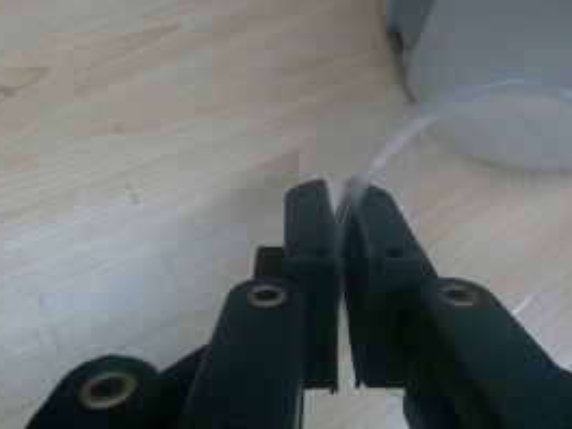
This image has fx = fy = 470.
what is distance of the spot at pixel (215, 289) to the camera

19.7 centimeters

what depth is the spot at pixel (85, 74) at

23.9 centimeters

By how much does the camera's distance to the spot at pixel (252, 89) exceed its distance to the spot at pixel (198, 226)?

3.4 centimeters

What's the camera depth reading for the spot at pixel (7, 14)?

25.2 centimeters

